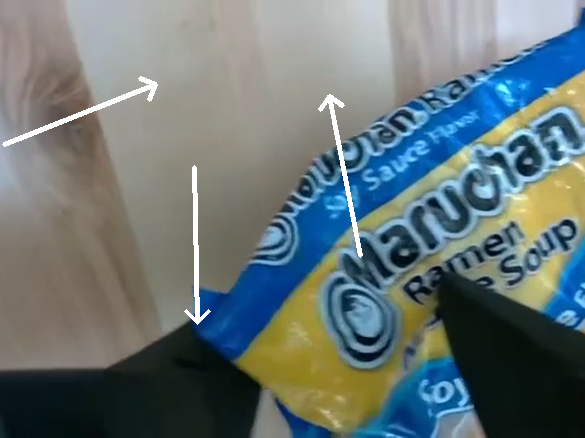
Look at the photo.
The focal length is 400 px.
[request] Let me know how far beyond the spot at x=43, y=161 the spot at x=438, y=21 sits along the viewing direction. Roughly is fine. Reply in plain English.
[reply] The spot at x=438, y=21 is 30 mm farther back.
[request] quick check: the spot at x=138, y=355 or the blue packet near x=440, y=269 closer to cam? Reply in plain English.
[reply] The spot at x=138, y=355.
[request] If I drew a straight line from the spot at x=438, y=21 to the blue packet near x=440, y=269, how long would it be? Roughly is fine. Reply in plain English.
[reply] Around 84 mm, point to point.
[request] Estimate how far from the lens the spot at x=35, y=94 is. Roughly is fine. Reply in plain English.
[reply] The depth is 95 mm.
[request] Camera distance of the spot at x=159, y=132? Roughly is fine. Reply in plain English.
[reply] That's 105 mm.
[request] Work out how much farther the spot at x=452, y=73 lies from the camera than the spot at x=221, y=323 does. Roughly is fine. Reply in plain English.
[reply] 58 mm behind.
